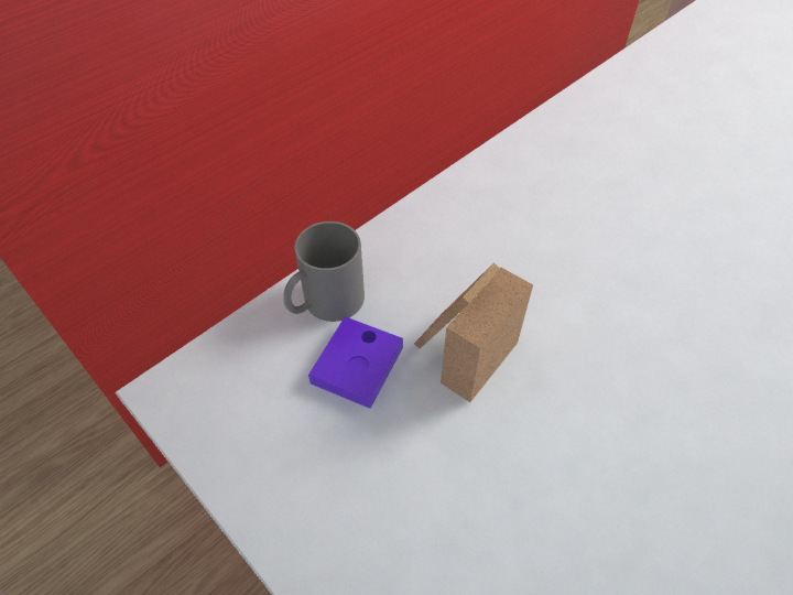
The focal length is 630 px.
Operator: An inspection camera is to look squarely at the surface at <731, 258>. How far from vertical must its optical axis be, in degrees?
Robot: 0
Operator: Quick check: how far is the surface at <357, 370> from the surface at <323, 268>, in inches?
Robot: 6.9
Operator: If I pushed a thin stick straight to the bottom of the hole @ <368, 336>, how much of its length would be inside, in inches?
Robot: 0.6
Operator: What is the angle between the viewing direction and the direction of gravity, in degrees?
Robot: 38
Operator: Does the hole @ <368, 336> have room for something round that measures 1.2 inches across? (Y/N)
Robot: N
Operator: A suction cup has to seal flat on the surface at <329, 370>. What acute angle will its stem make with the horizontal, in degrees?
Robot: 90
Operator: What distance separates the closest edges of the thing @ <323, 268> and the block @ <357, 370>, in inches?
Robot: 0.4
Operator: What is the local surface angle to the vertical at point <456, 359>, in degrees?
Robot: 0
